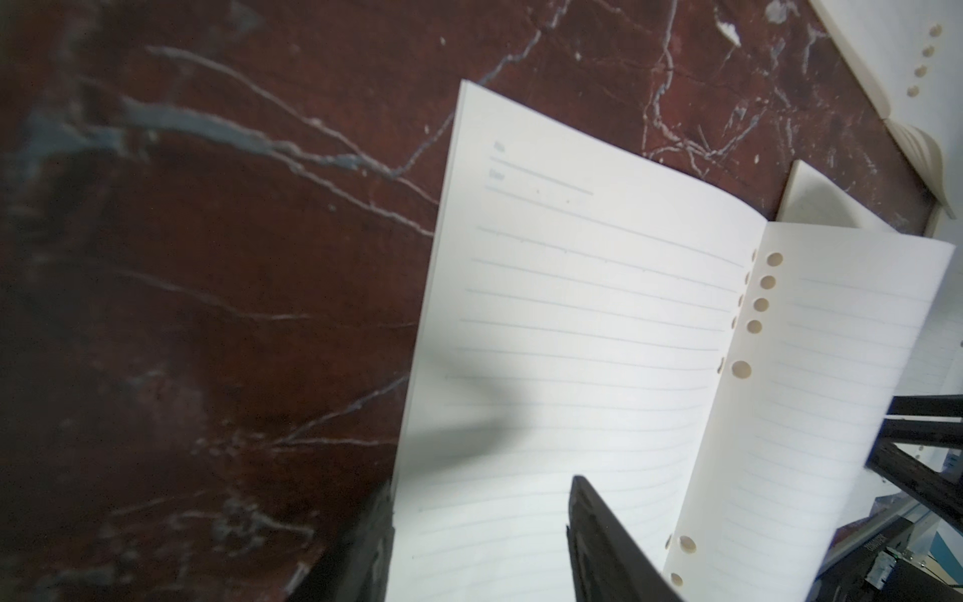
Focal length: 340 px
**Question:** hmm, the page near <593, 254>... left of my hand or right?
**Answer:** Right.

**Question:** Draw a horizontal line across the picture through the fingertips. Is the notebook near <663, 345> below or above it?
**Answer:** Above.

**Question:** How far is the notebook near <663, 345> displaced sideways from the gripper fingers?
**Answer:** 0.074 m right.

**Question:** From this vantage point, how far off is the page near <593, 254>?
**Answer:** 0.110 m.

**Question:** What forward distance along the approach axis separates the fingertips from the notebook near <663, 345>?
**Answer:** 0.050 m.

